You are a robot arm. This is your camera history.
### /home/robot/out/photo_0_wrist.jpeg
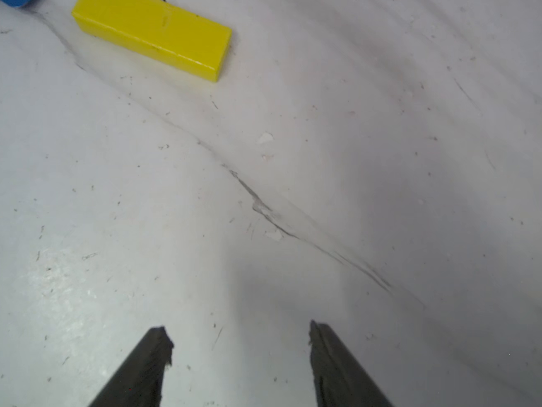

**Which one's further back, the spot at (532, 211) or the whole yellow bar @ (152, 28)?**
The spot at (532, 211) is the more distant one.

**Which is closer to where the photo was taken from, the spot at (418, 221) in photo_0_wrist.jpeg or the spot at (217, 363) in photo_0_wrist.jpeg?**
The spot at (217, 363) in photo_0_wrist.jpeg is in front.

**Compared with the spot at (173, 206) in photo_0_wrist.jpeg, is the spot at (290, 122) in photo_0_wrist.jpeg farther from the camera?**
yes

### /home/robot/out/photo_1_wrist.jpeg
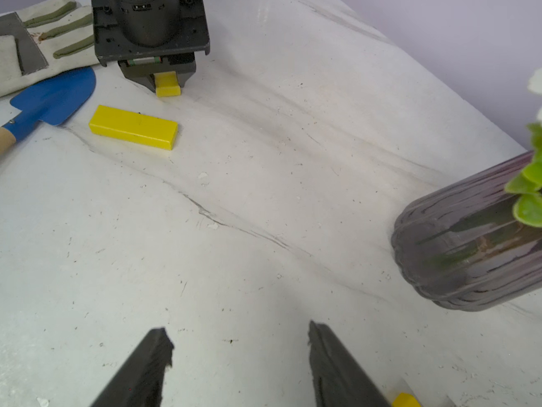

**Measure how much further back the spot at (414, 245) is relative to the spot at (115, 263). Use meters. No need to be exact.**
Close to 0.06 m.

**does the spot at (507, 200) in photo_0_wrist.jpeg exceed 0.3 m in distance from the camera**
no

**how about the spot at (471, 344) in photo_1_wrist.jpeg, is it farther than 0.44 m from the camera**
no

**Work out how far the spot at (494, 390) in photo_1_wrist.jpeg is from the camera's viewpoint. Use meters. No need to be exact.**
Estimated at 0.28 m.

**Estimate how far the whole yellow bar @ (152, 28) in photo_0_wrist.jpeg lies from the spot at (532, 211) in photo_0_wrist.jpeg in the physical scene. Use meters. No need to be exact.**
Approximately 0.28 m.

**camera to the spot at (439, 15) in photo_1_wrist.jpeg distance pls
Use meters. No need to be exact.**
About 0.46 m from the camera.

